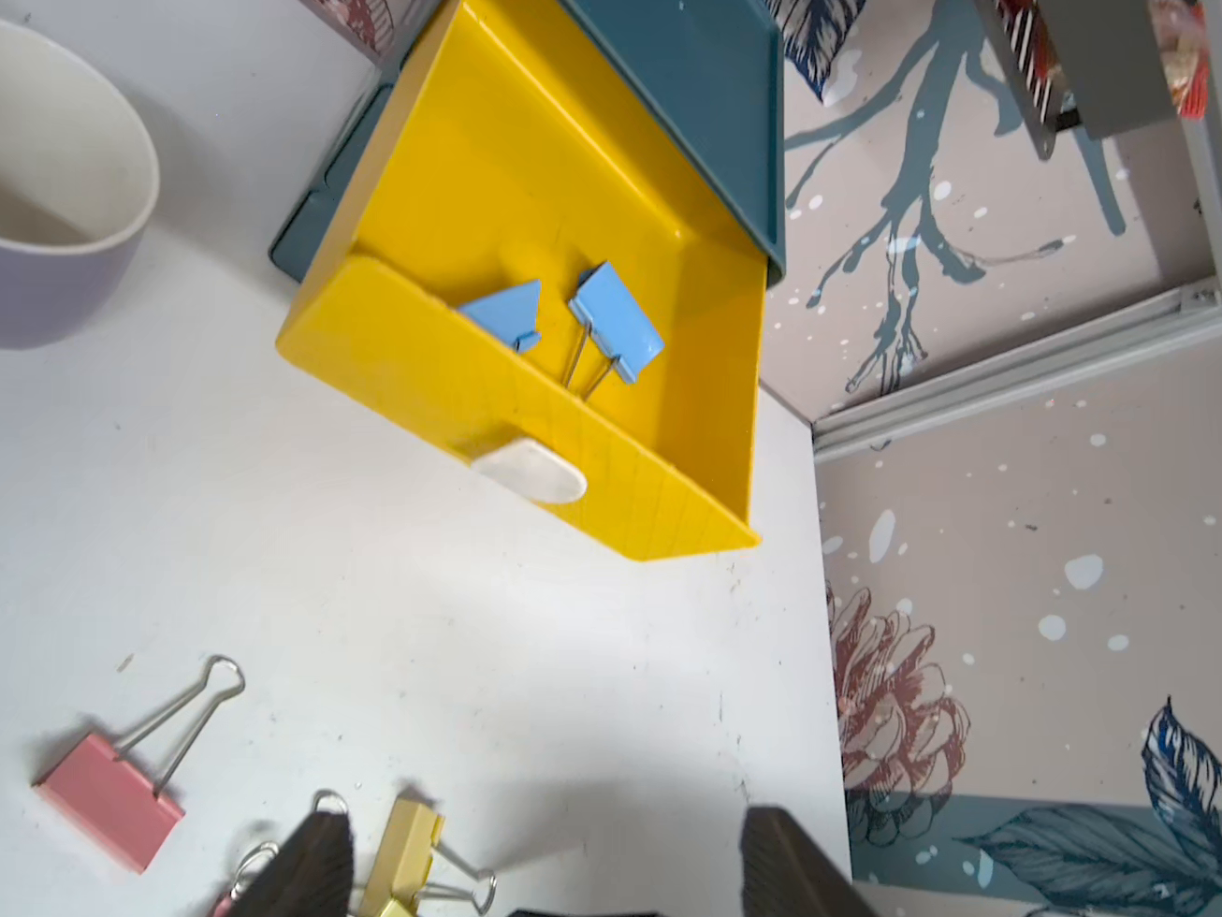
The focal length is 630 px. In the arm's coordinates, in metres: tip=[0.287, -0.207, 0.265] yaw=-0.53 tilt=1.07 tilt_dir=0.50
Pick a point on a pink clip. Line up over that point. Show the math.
Pink clip: at (95, 786)
Where the gripper would land: (146, 780)
Offset right in the picture ≈ -0.018 m
Offset up in the picture ≈ -0.001 m
Picture right, in the arm's axes = (cos(yaw), sin(yaw)) = (cos(-0.53), sin(-0.53)) = (0.863, -0.506)
Picture up, in the arm's axes = (-sin(yaw), cos(yaw)) = (0.506, 0.863)
Move = offset right × picture right + offset up × picture up = -0.018 × (0.863, -0.506) + (-0.001) × (0.506, 0.863) = (-0.016, 0.008) m
New position = tip + move = (0.287, -0.207) + (-0.016, 0.008) = (0.271, -0.199) m
Length of the move = √((-0.016)² + 0.008²) = 0.018 m
Lined up already (within 0.02 m)? 0.018 < 0.02, so yes
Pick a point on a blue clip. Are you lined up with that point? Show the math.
Blue clip: at (501, 311)
Where the gripper would land: (146, 780)
Offset right in the picture ≈ 0.056 m
Offset up in the picture ≈ 0.163 m
Picture right, in the arm's axes = (cos(yaw), sin(yaw)) = (cos(-0.53), sin(-0.53)) = (0.863, -0.506)
Picture up, in the arm's axes = (-sin(yaw), cos(yaw)) = (0.506, 0.863)
Move = offset right × picture right + offset up × picture up = 0.056 × (0.863, -0.506) + 0.163 × (0.506, 0.863) = (0.131, 0.112) m
New position = tip + move = (0.287, -0.207) + (0.131, 0.112) = (0.418, -0.095) m
Length of the move = √(0.131² + 0.112²) = 0.172 m
Lined up (within 0.02 m)? 0.172 ≥ 0.02, so no
